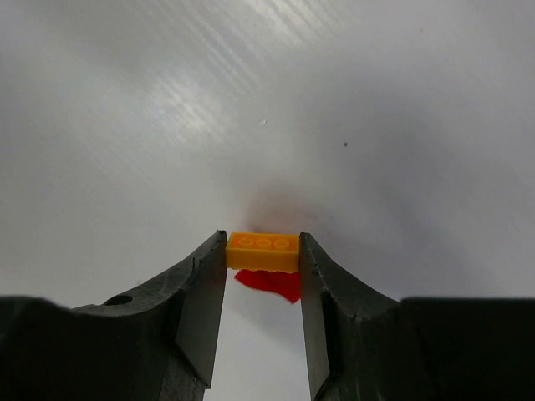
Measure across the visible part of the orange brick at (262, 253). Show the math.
Real span ≈ 1.6 cm
Endpoints: (262, 270), (263, 233)
Span in the image = √((263 - 262)² + (270 - 233)²) = 37 px
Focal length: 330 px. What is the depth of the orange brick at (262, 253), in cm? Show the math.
Depth = focal length × real span / span in the image = 330 × 1.6 / 37 = 14.3 cm
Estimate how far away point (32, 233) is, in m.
0.181
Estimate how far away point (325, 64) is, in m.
0.130
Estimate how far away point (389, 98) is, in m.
0.132
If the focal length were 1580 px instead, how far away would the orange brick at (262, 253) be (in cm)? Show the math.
Depth = focal length × real span / span in the image = 1580 × 1.6 / 37 = 68.3 cm
